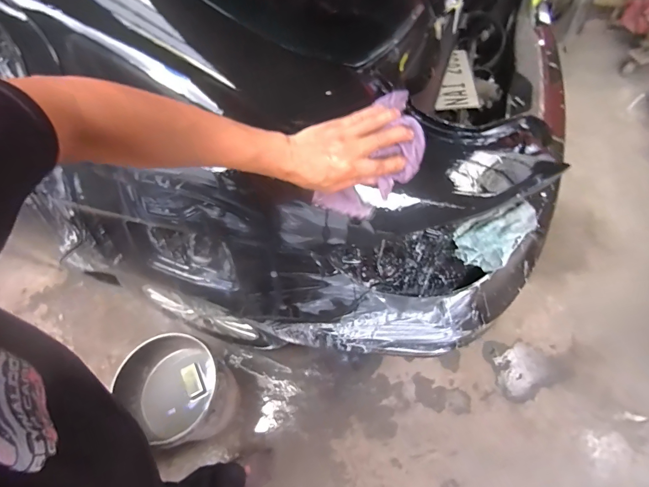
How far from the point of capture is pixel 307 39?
51.0cm

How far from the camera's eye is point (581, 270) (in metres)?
1.525

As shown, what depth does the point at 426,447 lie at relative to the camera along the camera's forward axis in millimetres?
1202

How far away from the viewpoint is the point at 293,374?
1.333 m

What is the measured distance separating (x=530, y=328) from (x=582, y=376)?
9.37 inches

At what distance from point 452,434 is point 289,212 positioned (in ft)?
3.545

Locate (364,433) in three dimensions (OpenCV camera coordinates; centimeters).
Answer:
(14.0, 65.7, 122.1)

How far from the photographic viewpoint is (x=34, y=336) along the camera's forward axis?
0.986 ft

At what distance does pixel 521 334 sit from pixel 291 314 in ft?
3.643

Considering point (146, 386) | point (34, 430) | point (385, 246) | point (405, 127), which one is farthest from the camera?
point (146, 386)

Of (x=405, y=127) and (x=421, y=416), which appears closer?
(x=405, y=127)

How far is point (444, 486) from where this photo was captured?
1148mm

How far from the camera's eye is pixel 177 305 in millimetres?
1159

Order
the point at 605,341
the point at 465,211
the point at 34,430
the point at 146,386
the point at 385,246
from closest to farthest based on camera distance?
the point at 34,430 → the point at 465,211 → the point at 385,246 → the point at 146,386 → the point at 605,341

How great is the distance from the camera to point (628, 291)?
1448 millimetres

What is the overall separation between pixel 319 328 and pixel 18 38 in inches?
29.32

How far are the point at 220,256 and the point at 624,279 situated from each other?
5.436 feet

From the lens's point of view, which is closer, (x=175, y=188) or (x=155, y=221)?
(x=175, y=188)

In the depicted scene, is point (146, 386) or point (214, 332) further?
point (214, 332)

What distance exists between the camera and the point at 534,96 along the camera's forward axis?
1063 mm

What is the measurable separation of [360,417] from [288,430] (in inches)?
10.31

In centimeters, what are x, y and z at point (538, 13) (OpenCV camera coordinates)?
(77.6, -83.2, 127.6)

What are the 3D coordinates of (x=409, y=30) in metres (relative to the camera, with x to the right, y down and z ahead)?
(0.146, -0.363, 0.602)
